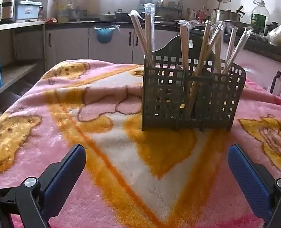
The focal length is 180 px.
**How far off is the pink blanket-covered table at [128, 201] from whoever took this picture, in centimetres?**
17.5 cm from the camera.

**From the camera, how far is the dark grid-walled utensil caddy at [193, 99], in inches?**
The depth is 11.1 in.

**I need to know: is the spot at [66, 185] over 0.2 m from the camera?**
no

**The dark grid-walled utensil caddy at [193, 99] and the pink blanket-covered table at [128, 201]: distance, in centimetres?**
Close to 19.0 cm.

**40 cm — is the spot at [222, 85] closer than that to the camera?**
yes

